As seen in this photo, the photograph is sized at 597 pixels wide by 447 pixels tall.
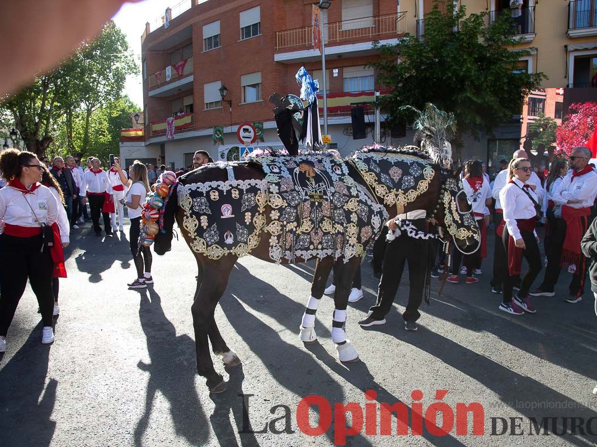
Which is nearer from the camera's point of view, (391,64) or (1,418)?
(1,418)

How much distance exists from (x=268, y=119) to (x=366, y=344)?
19.3 meters

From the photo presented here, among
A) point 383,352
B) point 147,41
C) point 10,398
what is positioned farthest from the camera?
point 147,41

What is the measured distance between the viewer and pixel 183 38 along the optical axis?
2784 centimetres

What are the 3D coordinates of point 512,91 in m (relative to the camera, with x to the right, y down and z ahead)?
(7.74, -4.76, 15.30)

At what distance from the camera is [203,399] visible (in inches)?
132

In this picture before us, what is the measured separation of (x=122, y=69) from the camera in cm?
3271

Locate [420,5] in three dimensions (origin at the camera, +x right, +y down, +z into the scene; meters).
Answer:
(5.49, -9.83, 19.05)

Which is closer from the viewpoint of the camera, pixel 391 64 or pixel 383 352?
pixel 383 352

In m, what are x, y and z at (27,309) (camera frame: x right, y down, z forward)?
(-3.52, 1.12, 5.48)

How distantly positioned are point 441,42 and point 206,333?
1538 cm

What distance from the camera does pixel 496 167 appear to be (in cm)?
1829

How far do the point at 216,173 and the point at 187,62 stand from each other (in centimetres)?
2641

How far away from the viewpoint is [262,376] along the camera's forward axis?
3.70 metres

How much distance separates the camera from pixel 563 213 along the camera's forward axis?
598 cm

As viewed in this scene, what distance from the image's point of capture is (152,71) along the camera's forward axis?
1226 inches

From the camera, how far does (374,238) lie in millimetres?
3969

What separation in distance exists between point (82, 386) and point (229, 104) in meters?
21.7

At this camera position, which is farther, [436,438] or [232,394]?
[232,394]

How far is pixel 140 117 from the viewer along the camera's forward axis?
2241 inches

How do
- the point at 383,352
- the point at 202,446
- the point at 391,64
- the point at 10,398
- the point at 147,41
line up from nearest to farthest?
the point at 202,446
the point at 10,398
the point at 383,352
the point at 391,64
the point at 147,41

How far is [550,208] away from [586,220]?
153 cm

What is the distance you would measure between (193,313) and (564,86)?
67.8ft
